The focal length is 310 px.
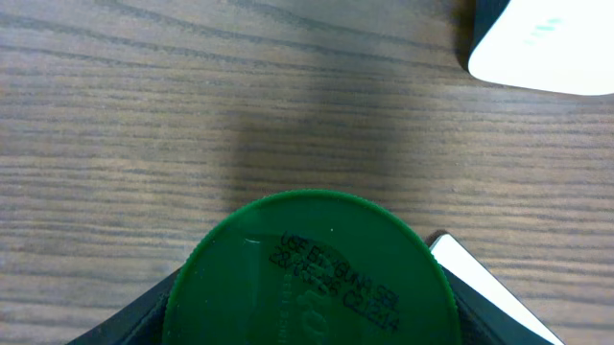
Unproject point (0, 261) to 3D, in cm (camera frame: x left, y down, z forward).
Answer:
(14.1, 4.0, 14.1)

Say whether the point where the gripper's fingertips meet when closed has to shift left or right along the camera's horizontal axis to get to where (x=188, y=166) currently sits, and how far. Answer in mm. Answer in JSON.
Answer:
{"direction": "left", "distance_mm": 58}

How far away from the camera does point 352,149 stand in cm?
15.8

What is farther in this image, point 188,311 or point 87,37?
point 87,37

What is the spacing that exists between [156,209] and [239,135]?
0.174 ft

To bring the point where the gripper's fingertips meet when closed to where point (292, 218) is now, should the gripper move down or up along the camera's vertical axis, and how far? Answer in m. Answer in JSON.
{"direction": "up", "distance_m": 0.023}

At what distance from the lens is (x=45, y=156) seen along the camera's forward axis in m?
0.150

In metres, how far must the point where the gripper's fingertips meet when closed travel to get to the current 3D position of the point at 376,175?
0.077

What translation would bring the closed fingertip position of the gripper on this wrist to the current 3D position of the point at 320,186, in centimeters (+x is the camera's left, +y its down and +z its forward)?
(-0.7, -2.7, 5.9)

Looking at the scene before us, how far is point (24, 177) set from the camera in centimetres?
14.8

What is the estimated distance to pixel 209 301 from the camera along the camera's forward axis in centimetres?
6.8

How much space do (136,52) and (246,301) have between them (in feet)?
0.493

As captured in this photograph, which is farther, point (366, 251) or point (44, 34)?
point (44, 34)

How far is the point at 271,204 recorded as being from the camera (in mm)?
74

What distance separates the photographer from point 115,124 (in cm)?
15.4

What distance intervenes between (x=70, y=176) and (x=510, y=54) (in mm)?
218

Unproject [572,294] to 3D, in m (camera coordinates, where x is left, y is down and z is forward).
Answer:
(-0.130, 0.060, 0.152)

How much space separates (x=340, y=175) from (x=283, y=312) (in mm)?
94

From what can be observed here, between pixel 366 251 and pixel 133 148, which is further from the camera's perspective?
pixel 133 148

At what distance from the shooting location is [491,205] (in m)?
0.157

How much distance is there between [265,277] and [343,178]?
3.61 inches

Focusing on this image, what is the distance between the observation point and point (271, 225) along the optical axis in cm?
7.3

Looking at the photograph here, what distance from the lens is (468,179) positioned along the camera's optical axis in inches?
6.25

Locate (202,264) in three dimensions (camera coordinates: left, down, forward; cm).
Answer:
(2.4, 2.1, 7.0)

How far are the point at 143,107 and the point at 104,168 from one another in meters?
0.035
